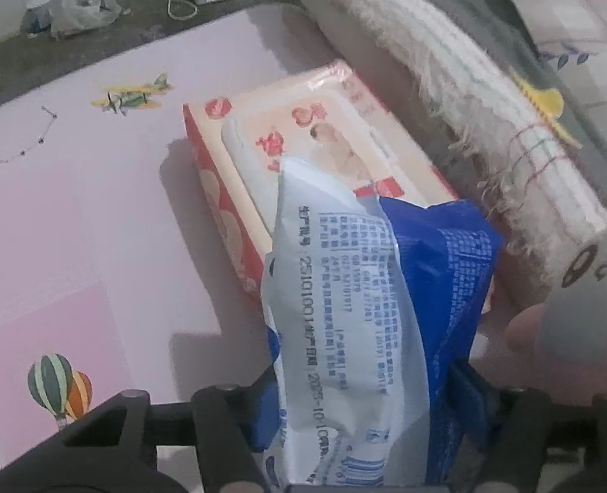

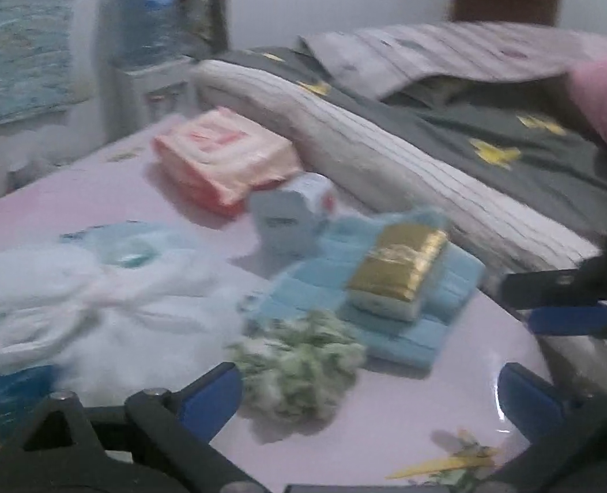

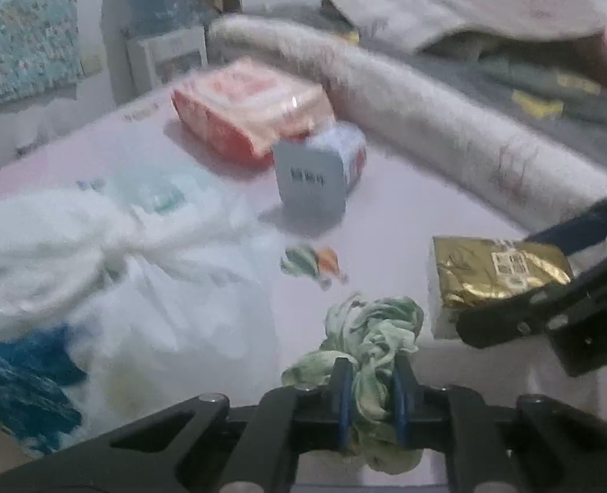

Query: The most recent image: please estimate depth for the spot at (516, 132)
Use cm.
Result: Roughly 33.1 cm.
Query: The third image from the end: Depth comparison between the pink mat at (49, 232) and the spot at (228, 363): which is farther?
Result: The pink mat at (49, 232).
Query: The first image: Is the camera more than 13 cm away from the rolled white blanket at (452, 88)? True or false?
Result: True.
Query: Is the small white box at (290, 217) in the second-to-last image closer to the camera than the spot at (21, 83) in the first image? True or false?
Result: True.
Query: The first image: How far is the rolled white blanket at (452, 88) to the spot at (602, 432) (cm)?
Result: Roughly 20.2 cm.
